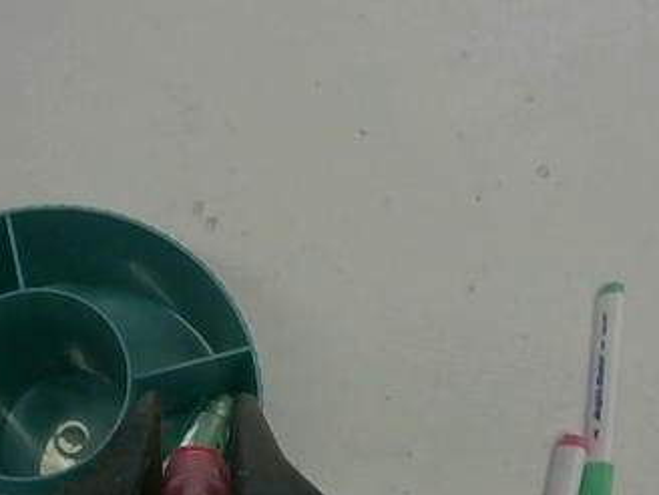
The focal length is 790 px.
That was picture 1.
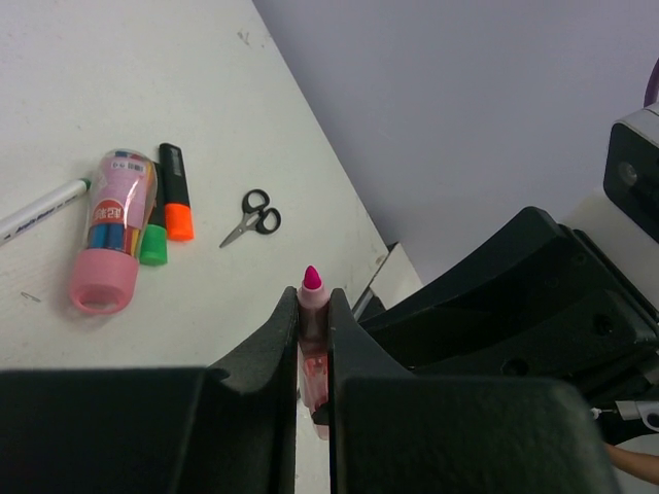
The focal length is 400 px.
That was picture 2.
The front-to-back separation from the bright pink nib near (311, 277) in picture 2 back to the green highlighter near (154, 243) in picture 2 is 221 mm.
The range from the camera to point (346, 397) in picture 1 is 366 mm.
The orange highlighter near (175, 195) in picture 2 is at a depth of 388 mm.
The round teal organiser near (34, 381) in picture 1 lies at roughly 307 mm from the camera.
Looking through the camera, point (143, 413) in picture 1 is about 134 mm away.
